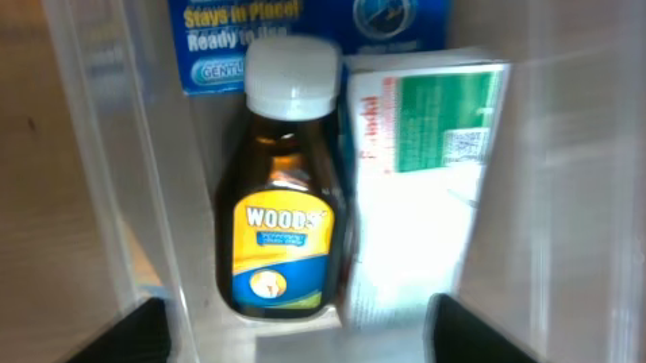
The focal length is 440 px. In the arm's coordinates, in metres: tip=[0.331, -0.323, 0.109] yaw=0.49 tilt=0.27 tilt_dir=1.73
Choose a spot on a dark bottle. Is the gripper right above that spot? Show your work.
Dark bottle: at (279, 200)
Where the gripper would land: (272, 222)
Error right in the picture ≈ 0.002 m
Error up in the picture ≈ 0.009 m
Picture right, in the arm's axes = (cos(yaw), sin(yaw)) = (cos(0.49), sin(0.49)) = (0.882, 0.471)
Picture up, in the arm's axes = (-sin(yaw), cos(yaw)) = (-0.471, 0.882)
Move = error right · picture right + error up · picture up = 0.002 · (0.882, 0.471) + 0.009 · (-0.471, 0.882) = (-0.002, 0.009) m
Target = tip + move = (0.331, -0.323) + (-0.002, 0.009) = (0.329, -0.314) m
Length of the move = √((-0.002)² + 0.009²) = 0.009 m
Lined up (within 0.02 m)? 0.009 < 0.02, so yes
